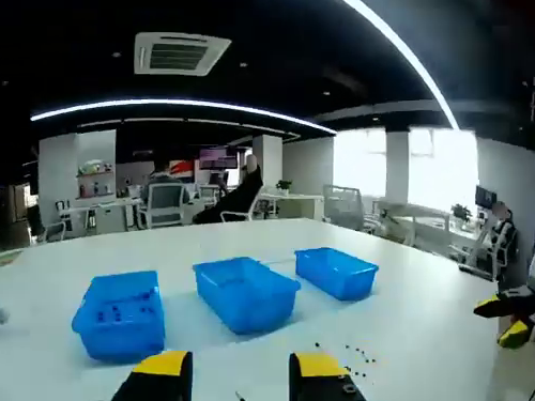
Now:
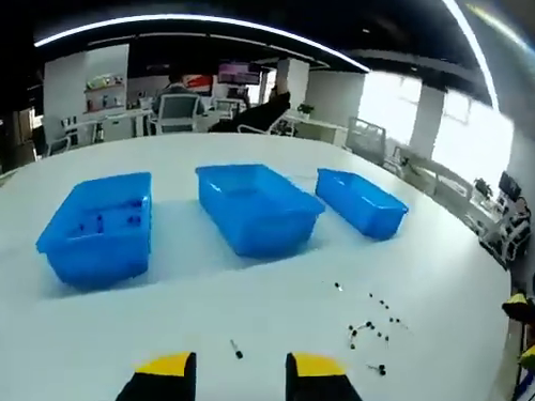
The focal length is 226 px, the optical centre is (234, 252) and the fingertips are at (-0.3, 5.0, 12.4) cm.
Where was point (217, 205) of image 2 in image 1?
[213, 295]
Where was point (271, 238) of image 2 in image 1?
[260, 318]
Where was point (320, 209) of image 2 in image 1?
[298, 288]
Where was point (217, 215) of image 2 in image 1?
[214, 302]
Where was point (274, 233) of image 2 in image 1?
[262, 313]
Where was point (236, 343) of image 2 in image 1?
[239, 394]
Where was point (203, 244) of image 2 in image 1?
[205, 325]
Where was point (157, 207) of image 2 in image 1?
[163, 299]
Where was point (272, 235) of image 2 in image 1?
[261, 315]
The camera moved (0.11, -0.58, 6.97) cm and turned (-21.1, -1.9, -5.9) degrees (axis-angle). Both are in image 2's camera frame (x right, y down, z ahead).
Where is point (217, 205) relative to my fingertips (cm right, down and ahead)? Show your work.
Same point in image 1: (213, 295)
Lens distortion: small
With the camera's turn undone = (213, 295) rotated by (21.1, 1.9, 5.9) degrees = (221, 209)
Shift in x = 221 - 217 = 4 px, too small to triangulate
Estimated depth ~ 27.2 cm
Right of the camera = (x - centre x) * depth / focal length = (217 - 234) * 27.2 / 226 = -2.0 cm
Down from the camera = (y - centre y) * depth / focal length = (205 - 252) * 27.2 / 226 = -5.7 cm
From the fingertips = (right, down, depth) - fingertips = (-2.0, -5.7, 27.2) - (-0.3, 5.0, 12.4) = (-1.7, -10.7, 14.8) cm
If I closed now, would that point be between the fingertips? no
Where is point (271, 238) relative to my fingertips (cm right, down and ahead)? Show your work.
Same point in image 1: (260, 318)
Lens distortion: small
With the camera's turn undone = (260, 318) rotated by (21.1, 1.9, 5.9) degrees = (264, 236)
Shift in x = 264 - 271 = -7 px, too small to triangulate
Estimated depth ~ 25.1 cm
Right of the camera = (x - centre x) * depth / focal length = (271 - 234) * 25.1 / 226 = 4.1 cm
Down from the camera = (y - centre y) * depth / focal length = (238 - 252) * 25.1 / 226 = -1.6 cm
From the fingertips = (right, down, depth) - fingertips = (4.1, -1.6, 25.1) - (-0.3, 5.0, 12.4) = (4.4, -6.6, 12.7) cm
If I closed now, would that point be between the fingertips? no
